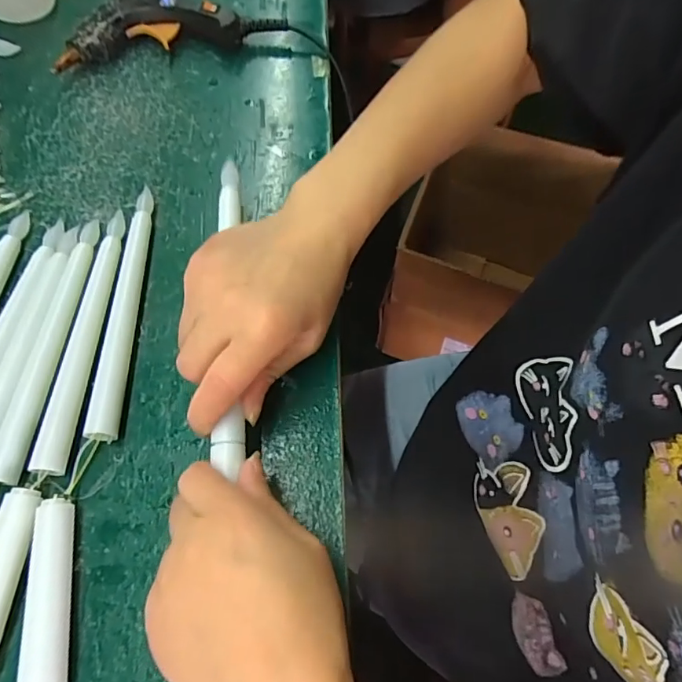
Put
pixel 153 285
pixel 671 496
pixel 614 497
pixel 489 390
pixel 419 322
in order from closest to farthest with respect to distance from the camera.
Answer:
pixel 671 496 → pixel 614 497 → pixel 153 285 → pixel 489 390 → pixel 419 322

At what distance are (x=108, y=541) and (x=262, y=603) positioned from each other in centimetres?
11.0

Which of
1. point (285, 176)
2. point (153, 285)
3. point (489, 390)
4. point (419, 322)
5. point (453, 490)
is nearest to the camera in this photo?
point (153, 285)

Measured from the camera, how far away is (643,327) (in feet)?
0.763

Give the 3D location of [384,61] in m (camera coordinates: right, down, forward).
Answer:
(0.091, -0.577, 1.049)

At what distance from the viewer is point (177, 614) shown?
19.4 cm

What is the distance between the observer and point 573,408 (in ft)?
0.975

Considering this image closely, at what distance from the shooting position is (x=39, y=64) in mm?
399

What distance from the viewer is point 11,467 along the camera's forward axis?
0.837 feet

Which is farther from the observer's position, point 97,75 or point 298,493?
point 97,75

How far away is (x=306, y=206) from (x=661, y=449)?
0.689 feet

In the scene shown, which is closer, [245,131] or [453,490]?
[245,131]

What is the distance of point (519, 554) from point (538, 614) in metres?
0.042

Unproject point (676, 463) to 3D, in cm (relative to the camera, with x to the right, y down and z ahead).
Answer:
(14.7, 5.3, 21.4)

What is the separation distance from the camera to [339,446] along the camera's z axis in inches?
10.73

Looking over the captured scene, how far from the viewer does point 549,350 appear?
0.332 meters

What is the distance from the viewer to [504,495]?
38.2 cm

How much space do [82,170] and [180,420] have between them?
204 millimetres

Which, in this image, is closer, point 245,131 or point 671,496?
point 671,496

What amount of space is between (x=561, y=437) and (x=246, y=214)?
0.254 m

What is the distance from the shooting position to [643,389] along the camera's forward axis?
234mm

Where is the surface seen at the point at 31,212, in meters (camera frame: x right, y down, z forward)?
(-0.208, -0.086, 0.340)

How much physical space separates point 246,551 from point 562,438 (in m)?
0.215
